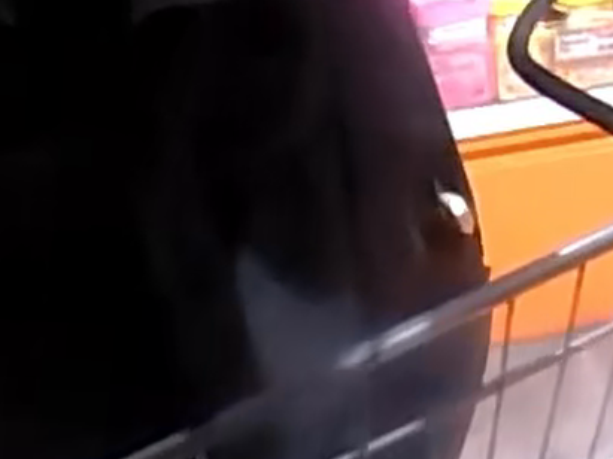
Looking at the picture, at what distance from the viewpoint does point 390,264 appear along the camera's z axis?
0.582 m

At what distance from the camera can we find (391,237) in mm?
579

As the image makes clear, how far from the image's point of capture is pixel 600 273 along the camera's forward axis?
0.452 metres

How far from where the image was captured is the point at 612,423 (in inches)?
20.50

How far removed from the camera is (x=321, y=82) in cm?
48.5

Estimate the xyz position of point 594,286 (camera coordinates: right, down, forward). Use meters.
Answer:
(0.117, 0.024, 0.455)

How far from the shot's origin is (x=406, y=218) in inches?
23.14

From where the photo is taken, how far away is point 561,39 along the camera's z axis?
3.682 feet

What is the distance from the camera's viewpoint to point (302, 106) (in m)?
0.489

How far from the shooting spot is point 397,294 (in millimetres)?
589
